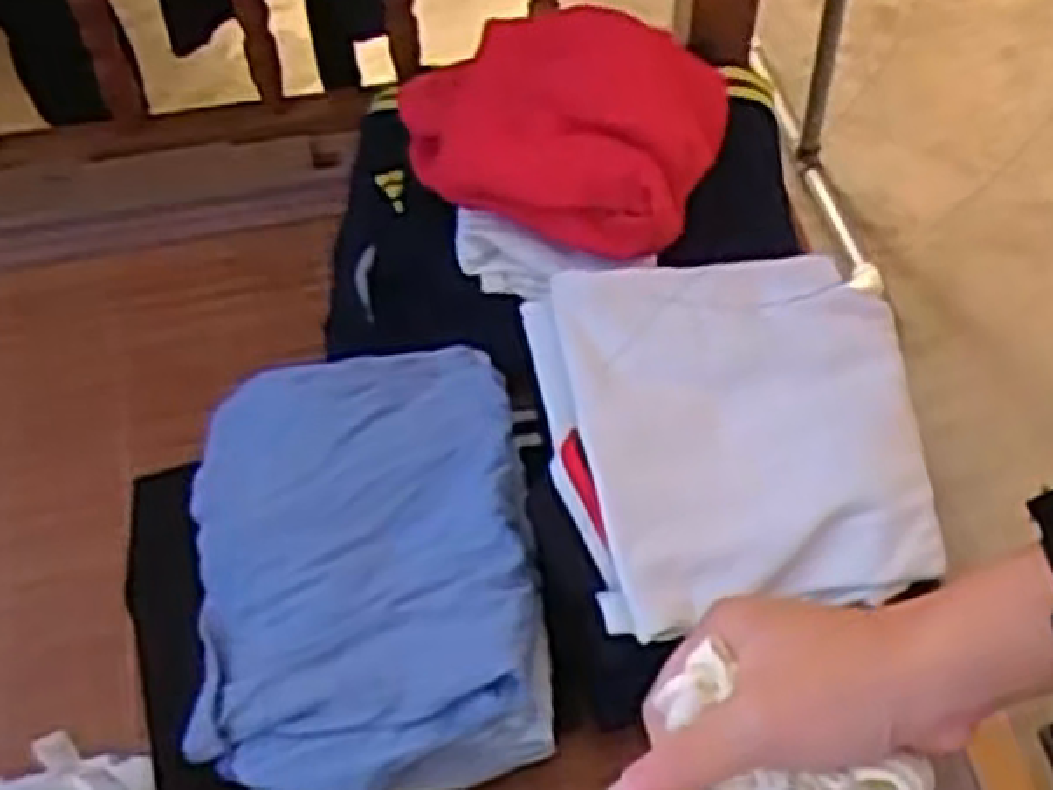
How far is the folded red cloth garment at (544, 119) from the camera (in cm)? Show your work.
Opposite edges: (397, 105), (729, 105)
True size ≈ 22.6 cm
Size in pixels = 729 - 397 = 332 px
Focal length ≈ 1360 px
Depth = focal length · true size / size in pixels = 1360 · 22.6 / 332 = 92.6 cm
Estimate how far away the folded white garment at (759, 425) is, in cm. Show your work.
Opposite edges: (616, 268), (684, 636)
True size ≈ 21.9 cm
Size in pixels = √((684 - 616)² + (636 - 268)²) = 374 px
Depth = focal length · true size / size in pixels = 1360 · 21.9 / 374 = 79.6 cm
